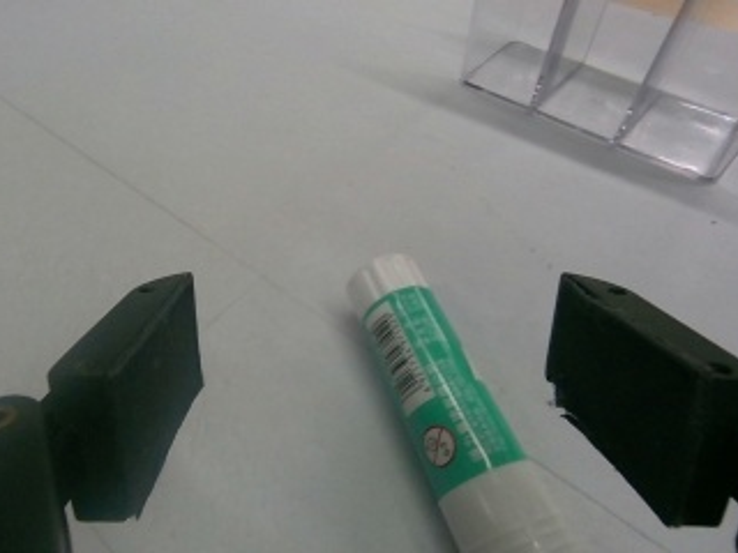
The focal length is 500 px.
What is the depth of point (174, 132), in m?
0.246
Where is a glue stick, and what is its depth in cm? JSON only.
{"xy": [483, 478], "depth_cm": 12.0}
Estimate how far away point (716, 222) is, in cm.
20.0
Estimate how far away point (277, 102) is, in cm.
25.9
